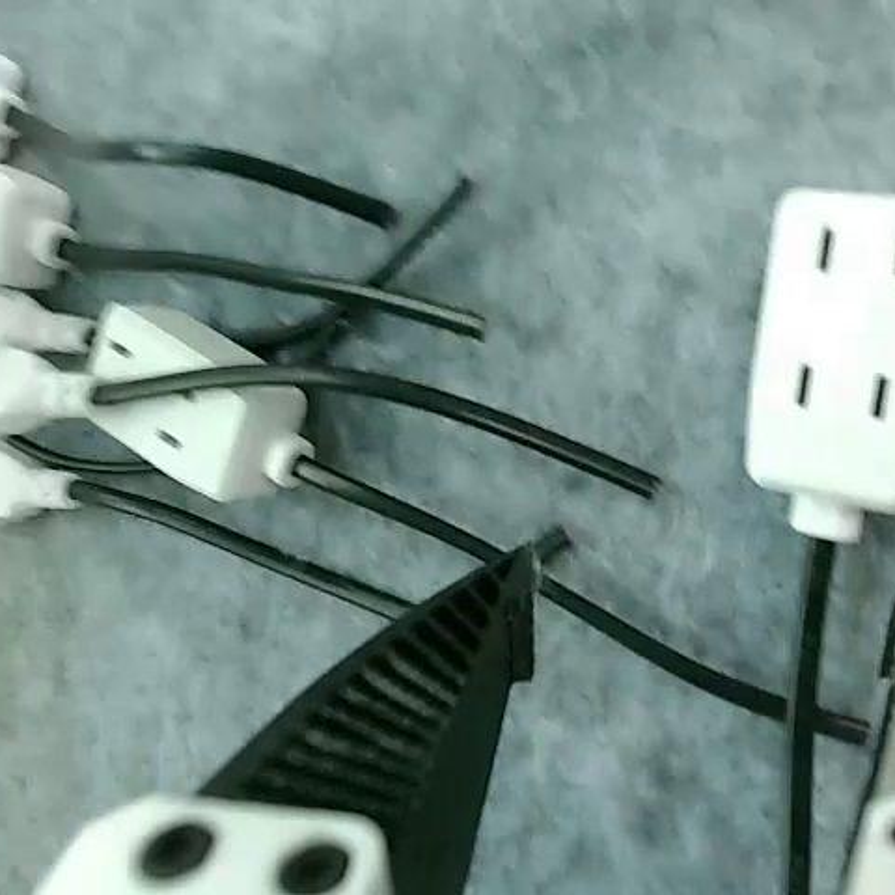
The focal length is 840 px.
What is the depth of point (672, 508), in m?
0.17
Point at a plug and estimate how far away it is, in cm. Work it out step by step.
Position in the image: (866, 271)
Edge pixels: (822, 537), (879, 196)
Apparent span = sqrt((879 - 822)^2 + (537 - 196)^2) = 346 px
True span ≈ 5.7 cm
Distance from the camera = focal length * true span / apparent span = 840 * 5.7 / 346 = 13.8 cm
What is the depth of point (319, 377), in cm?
17.0
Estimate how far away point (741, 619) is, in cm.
16.4
